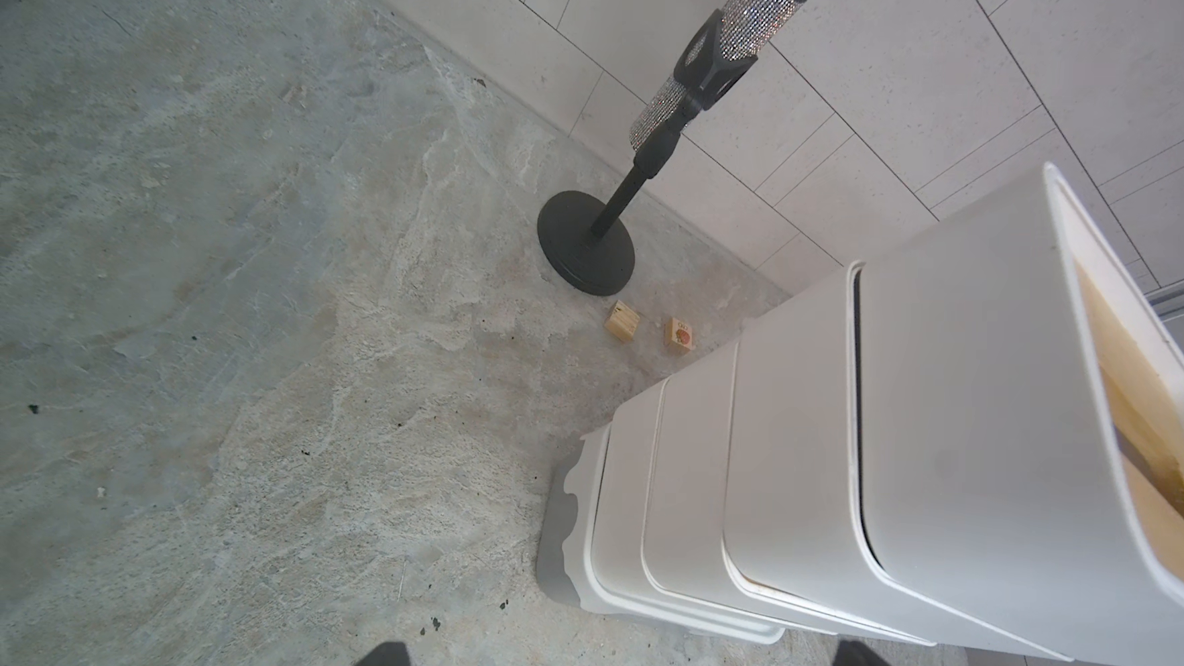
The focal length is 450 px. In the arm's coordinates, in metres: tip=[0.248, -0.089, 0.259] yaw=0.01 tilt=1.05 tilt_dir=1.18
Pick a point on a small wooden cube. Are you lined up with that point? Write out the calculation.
Small wooden cube: at (623, 320)
Where the gripper would land if lowered straight down: (402, 643)
Gap right in the image ≈ 0.150 m
Gap up in the image ≈ 0.274 m
Image right, in the arm's axes = (cos(yaw), sin(yaw)) = (cos(0.01), sin(0.01)) = (1.000, 0.010)
Image up, in the arm's axes = (-sin(yaw), cos(yaw)) = (-0.010, 1.000)
Move = gap right × image right + gap up × image up = 0.150 × (1.000, 0.010) + 0.274 × (-0.010, 1.000) = (0.147, 0.276) m
Goal = tip + move = (0.248, -0.089) + (0.147, 0.276) = (0.395, 0.187) m
Distance to move = √(0.147² + 0.276²) = 0.313 m
Lined up (within 0.02 m)? 0.313 ≥ 0.02, so no
